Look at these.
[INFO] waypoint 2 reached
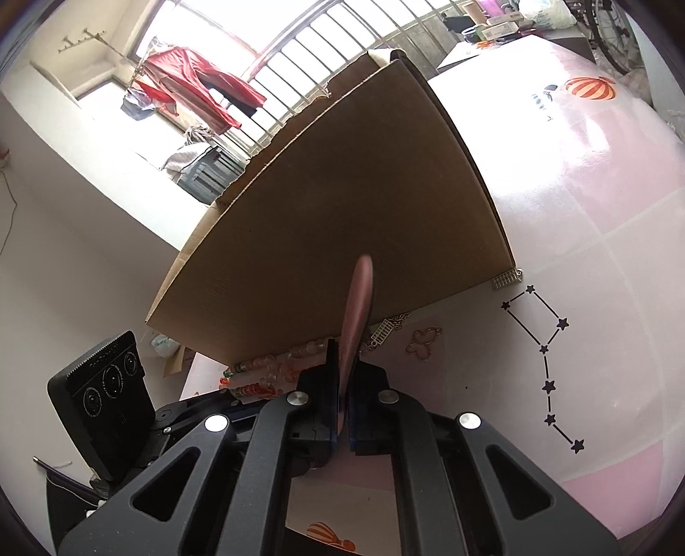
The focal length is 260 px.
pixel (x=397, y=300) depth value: 129 millimetres.
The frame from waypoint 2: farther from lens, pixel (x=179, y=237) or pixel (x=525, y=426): Pixel (x=179, y=237).
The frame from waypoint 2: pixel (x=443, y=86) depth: 288 millimetres.
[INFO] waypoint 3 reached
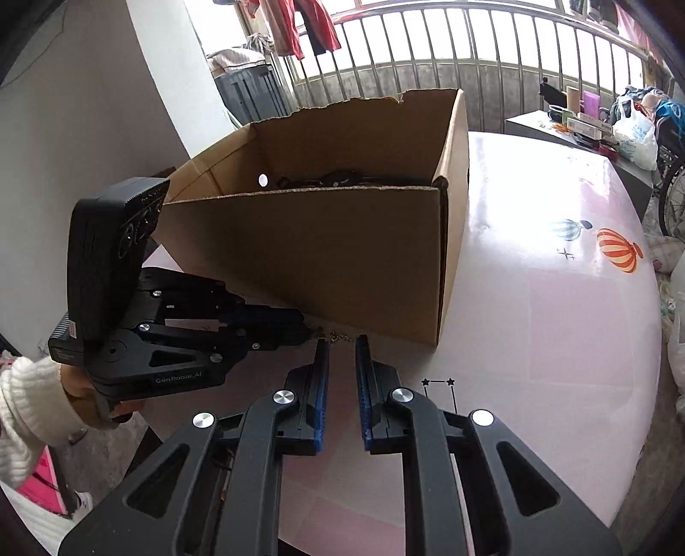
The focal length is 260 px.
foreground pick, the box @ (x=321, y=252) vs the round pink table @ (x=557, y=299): The box.
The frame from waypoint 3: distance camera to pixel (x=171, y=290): 166 millimetres.
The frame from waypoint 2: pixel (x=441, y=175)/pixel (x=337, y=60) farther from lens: Pixel (x=337, y=60).
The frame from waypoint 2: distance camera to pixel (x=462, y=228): 89 millimetres.
